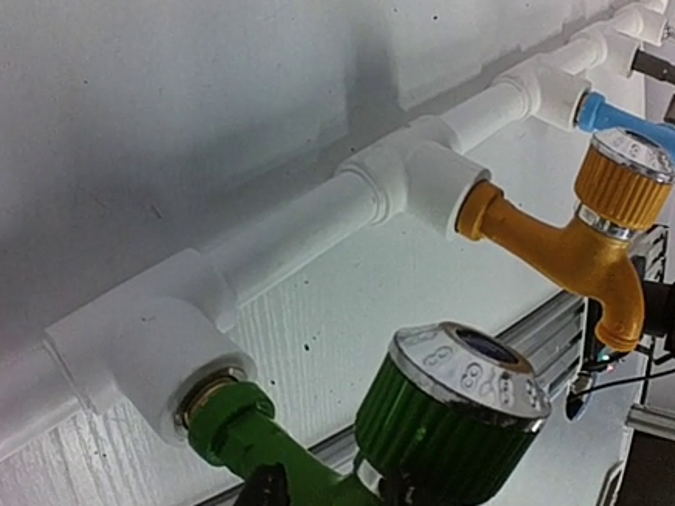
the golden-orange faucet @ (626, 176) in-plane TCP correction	Right: 10.4 cm, then up: 2.4 cm
